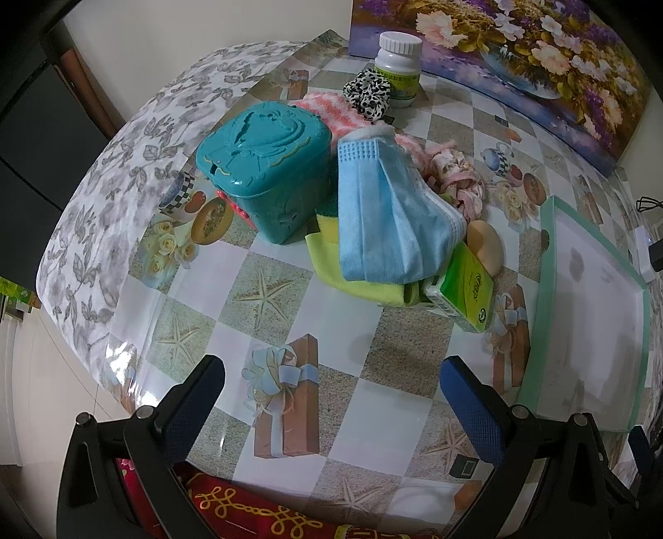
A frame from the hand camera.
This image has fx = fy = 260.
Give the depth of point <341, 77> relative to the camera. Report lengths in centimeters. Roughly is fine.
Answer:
29 centimeters
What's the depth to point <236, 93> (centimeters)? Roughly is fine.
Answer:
29 centimeters
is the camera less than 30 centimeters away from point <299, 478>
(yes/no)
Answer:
yes
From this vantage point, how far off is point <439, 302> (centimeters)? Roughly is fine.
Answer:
16 centimeters
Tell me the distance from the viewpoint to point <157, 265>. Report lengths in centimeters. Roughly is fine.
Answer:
21 centimeters
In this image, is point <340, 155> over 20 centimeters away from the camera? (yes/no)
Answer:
no
